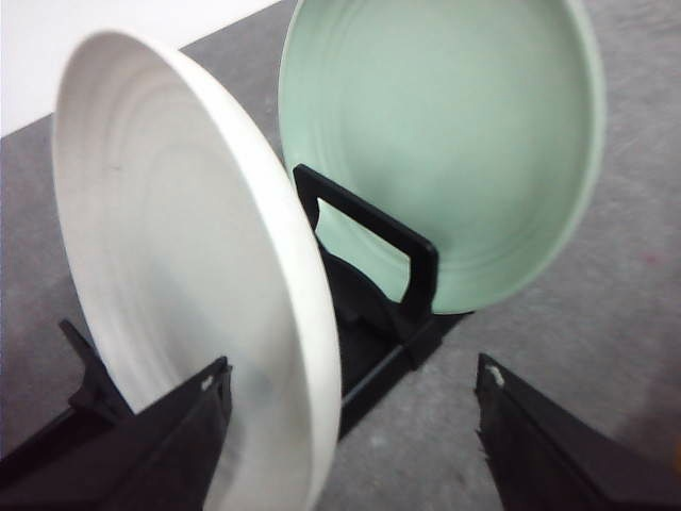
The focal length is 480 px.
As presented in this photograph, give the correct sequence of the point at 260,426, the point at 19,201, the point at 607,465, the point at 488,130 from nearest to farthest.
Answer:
1. the point at 607,465
2. the point at 260,426
3. the point at 488,130
4. the point at 19,201

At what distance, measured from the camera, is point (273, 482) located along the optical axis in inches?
7.40

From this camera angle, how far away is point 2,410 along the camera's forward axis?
290 mm

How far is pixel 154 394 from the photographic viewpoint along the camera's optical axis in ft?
0.85

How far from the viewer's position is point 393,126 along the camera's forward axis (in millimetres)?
296

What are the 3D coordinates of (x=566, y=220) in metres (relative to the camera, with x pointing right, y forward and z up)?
(0.091, 0.209, 0.015)

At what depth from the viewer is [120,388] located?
262 mm

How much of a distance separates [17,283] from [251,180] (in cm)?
32.1

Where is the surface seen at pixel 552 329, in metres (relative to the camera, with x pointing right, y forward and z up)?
(0.117, 0.286, -0.044)

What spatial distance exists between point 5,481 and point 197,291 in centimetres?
14.5

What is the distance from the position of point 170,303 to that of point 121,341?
2.01 inches

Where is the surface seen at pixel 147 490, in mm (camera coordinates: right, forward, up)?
(-35, 82, -40)

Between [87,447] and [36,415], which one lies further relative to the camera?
[36,415]

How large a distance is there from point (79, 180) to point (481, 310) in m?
0.24

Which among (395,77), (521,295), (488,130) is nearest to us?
(488,130)

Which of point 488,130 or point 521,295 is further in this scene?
point 521,295

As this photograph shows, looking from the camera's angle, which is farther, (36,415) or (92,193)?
(36,415)

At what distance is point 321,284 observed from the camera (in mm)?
134

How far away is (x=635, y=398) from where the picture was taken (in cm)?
25.4

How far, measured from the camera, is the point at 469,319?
0.30 meters

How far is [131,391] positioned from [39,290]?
143mm

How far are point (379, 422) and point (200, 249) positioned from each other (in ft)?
0.44

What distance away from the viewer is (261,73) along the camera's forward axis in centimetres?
51.9
